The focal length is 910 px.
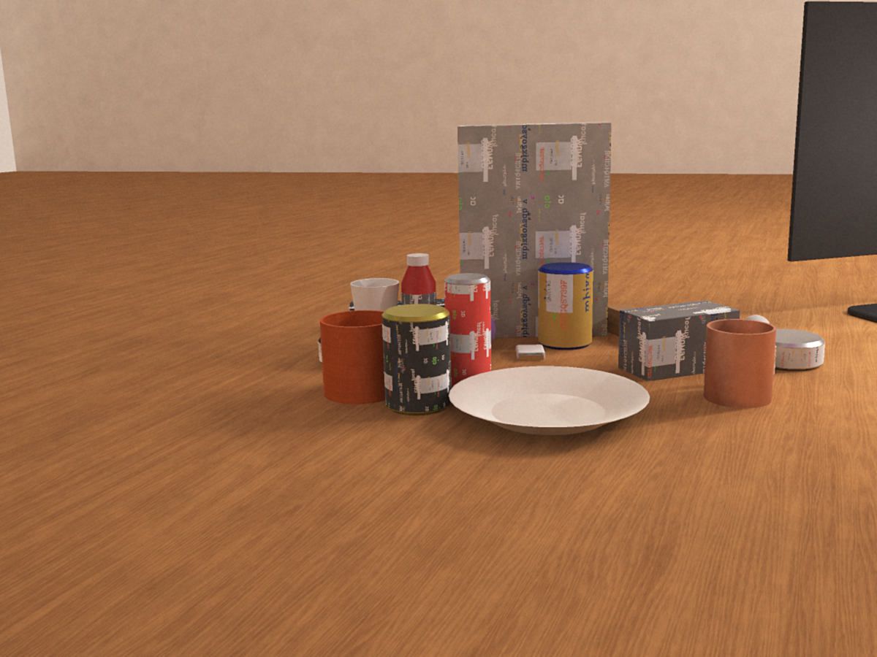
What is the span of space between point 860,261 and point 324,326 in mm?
1292

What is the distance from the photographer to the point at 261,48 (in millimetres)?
4984

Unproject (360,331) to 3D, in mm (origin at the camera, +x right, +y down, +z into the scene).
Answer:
(-87, 3, 1013)

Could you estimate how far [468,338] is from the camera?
3.422 feet

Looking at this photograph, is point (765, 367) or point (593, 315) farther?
point (593, 315)

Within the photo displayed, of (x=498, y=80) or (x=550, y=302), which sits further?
(x=498, y=80)

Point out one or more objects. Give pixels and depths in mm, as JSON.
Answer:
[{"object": "mug", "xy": [353, 357], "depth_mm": 1020}, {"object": "box", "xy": [533, 212], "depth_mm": 1269}]

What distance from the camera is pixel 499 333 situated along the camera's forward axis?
1.312 meters

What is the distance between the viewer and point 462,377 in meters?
1.055

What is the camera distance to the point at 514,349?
1250 mm

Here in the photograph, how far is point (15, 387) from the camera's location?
1.128m

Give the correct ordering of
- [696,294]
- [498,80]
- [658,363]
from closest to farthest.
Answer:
1. [658,363]
2. [696,294]
3. [498,80]

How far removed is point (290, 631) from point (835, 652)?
0.335 m

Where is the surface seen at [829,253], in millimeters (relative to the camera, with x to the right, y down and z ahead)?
(548, -105, 1276)

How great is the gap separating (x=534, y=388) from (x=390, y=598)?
1.526 ft

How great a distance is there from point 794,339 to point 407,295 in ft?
1.655

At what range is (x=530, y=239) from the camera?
127.8 cm

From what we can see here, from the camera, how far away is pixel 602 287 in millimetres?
1291
